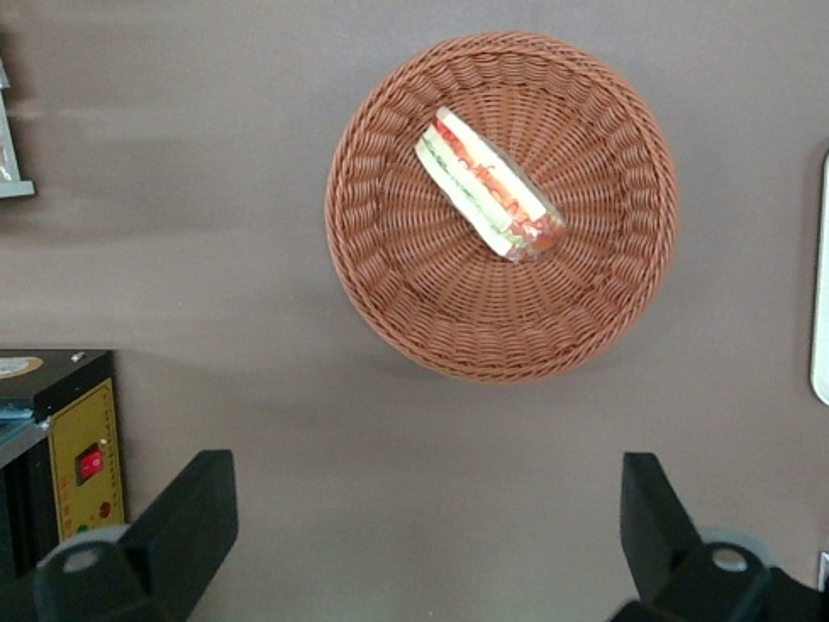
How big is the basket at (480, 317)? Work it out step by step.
Physical size: about 29.2 cm
Edges: (394, 346), (609, 70)
Size in pixels = sqrt((609 - 394)^2 + (346 - 70)^2) = 350 px
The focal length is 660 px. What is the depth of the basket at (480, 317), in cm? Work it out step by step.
Distance from the camera = focal length * physical size / size in pixels = 660 * 29.2 / 350 = 55.1 cm
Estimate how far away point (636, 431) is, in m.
0.642
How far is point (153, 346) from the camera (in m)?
0.619
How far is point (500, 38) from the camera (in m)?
0.523
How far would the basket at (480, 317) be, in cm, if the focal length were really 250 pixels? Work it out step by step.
Distance from the camera = focal length * physical size / size in pixels = 250 * 29.2 / 350 = 20.9 cm
